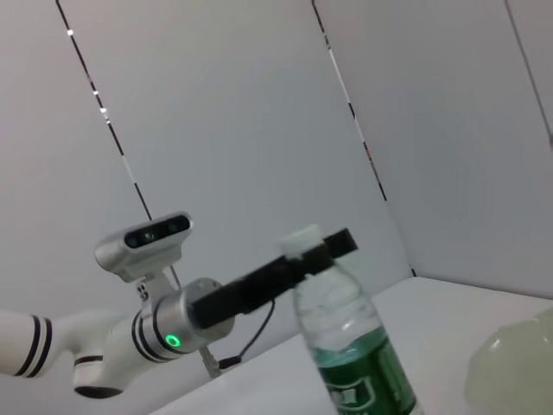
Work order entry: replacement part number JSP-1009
I'm trying to tell which is farther from the camera, the spot located at (518, 364) or the spot at pixel (359, 258).
=> the spot at pixel (359, 258)
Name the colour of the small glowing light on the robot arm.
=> The small glowing light is green.
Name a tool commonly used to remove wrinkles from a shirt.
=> A clothes iron
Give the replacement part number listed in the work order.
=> JSP-1009
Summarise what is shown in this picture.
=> A white robot arm with a camera mounted on it reaches in from the left, and its dark gripper is at the neck of a clear plastic bottle with a green label. A pale, greenish, rounded object is partly visible at the right edge. Pale panels with thin dark seams fill the background.
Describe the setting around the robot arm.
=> It is a plain workspace with a white surface and pale grey wall panels behind it.
